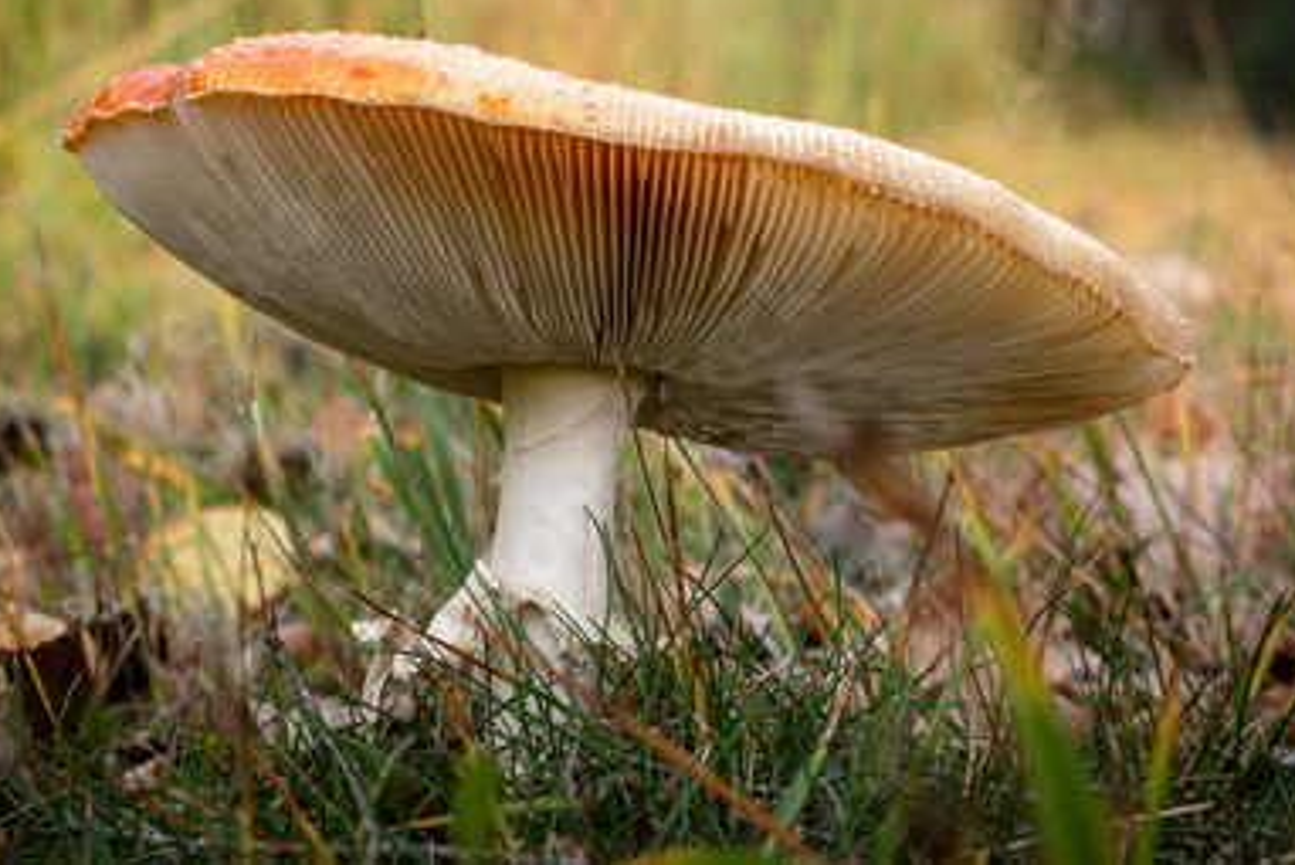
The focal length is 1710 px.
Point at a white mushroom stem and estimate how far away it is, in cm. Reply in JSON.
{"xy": [550, 507], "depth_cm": 25.9}
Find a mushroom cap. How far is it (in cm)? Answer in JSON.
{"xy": [622, 249], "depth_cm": 22.9}
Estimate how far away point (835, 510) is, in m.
0.377
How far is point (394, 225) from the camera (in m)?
0.221
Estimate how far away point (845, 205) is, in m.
0.206
